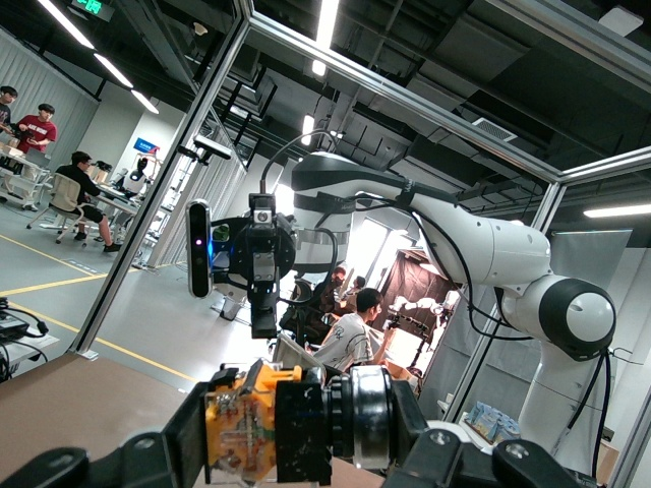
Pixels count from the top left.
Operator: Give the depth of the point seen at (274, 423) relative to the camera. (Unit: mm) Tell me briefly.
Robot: It's about 139 mm away.
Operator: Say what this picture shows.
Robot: A white robot arm with a camera and cables attached stands inside a metal frame, with people working in the room behind it.
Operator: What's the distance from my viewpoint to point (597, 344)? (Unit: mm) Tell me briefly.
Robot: The camera is 506 mm from point (597, 344).
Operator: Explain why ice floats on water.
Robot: Ice is less dense than liquid water because water expands when it freezes.
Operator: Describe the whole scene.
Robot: A black and orange gripper mechanism fills the bottom of the view, and a white robot arm with black joints reaches in from the right. A metal frame surrounds the work area. Behind it, several people sit or stand around an open room with a grey floor, yellow lines and a dark ceiling with long lights.
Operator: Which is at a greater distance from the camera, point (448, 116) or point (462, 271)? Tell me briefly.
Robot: Point (448, 116), I'd say.
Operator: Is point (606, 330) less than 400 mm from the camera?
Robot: nope
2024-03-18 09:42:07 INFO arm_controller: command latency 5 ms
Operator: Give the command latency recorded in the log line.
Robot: 5 ms
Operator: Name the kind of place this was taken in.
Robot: An indoor robotics lab or workshop
